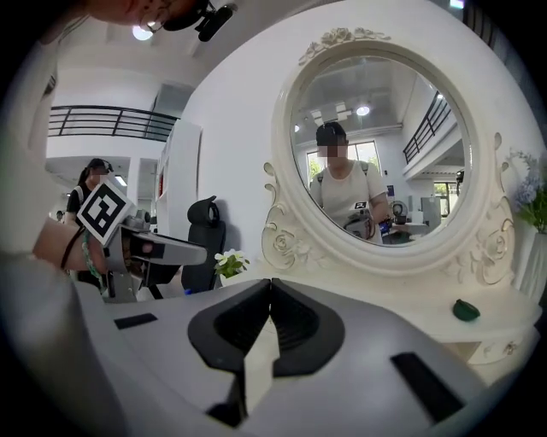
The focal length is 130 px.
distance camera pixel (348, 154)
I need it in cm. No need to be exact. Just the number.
27

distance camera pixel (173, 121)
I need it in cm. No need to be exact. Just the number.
250

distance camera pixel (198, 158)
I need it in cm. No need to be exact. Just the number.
103

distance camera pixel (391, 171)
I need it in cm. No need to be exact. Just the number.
21

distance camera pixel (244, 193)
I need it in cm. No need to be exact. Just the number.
59

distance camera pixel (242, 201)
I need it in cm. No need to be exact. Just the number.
60

